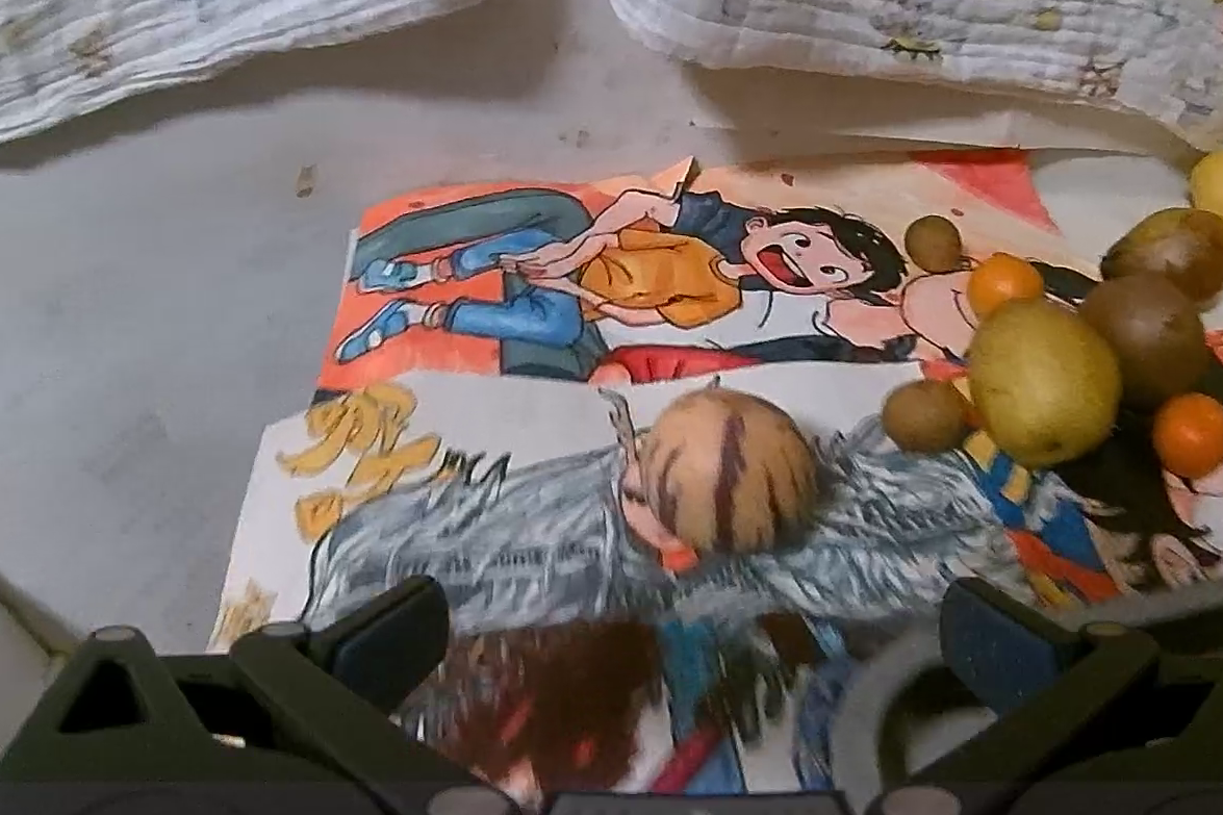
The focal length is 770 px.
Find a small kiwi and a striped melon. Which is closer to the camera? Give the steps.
Small kiwi: at (926, 413), depth ≈ 25.5 cm
Striped melon: at (724, 461), depth ≈ 20.8 cm
Comparison: 20.8 < 25.5
Answer: striped melon
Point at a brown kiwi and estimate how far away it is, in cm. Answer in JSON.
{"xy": [1146, 320], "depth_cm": 24.5}
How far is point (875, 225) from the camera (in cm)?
38.3
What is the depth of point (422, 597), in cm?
12.8
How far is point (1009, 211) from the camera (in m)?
0.40
